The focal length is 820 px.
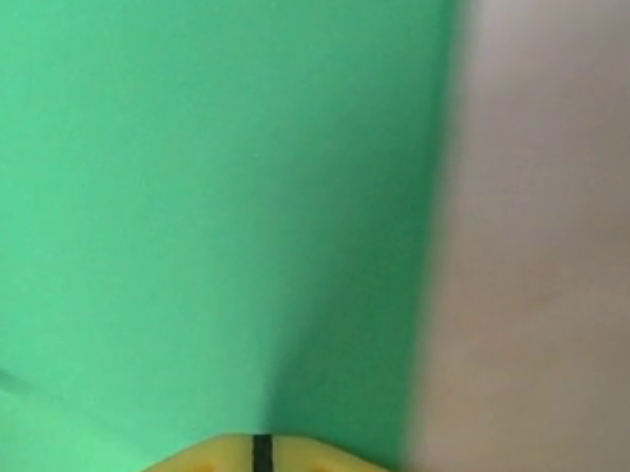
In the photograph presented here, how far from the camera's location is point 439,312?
8.0cm

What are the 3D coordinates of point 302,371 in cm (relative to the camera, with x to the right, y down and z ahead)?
(-0.2, 1.5, 9.2)

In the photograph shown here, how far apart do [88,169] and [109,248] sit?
0.011 meters

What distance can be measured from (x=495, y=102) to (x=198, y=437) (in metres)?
0.060

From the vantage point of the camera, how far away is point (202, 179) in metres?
0.093

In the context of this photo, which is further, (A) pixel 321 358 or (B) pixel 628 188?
(A) pixel 321 358

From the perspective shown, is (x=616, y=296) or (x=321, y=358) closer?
(x=616, y=296)

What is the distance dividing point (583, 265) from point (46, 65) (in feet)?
0.237

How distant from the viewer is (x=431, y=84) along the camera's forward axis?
2.88 inches

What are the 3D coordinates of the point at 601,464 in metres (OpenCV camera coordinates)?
(0.025, 0.020, 0.074)

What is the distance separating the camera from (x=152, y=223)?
10.1 centimetres

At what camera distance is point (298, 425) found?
0.095 metres

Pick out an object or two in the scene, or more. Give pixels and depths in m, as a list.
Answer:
- paper (177, 40): 0.090 m

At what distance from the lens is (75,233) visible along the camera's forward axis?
0.111 meters

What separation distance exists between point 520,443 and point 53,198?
70 millimetres

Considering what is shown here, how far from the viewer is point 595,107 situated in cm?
6.6

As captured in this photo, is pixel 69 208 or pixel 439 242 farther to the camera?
pixel 69 208

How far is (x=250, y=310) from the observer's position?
9.5 cm
